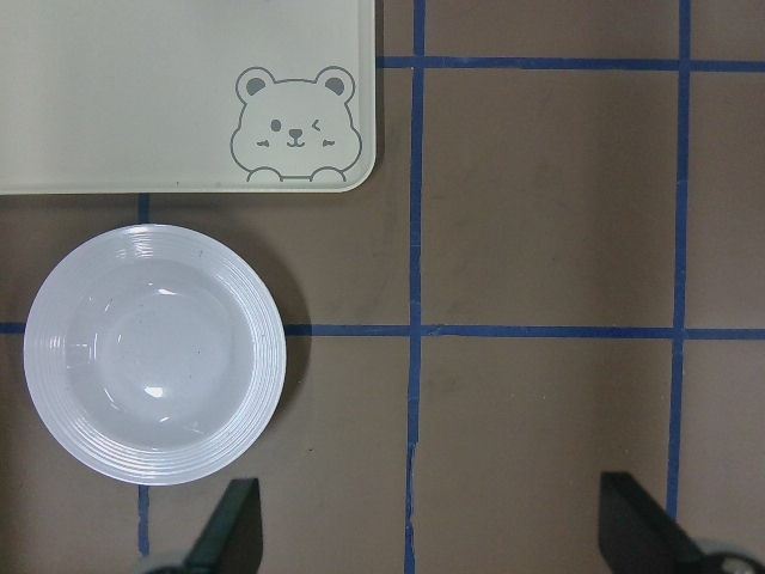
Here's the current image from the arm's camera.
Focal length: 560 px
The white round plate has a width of 22 cm.
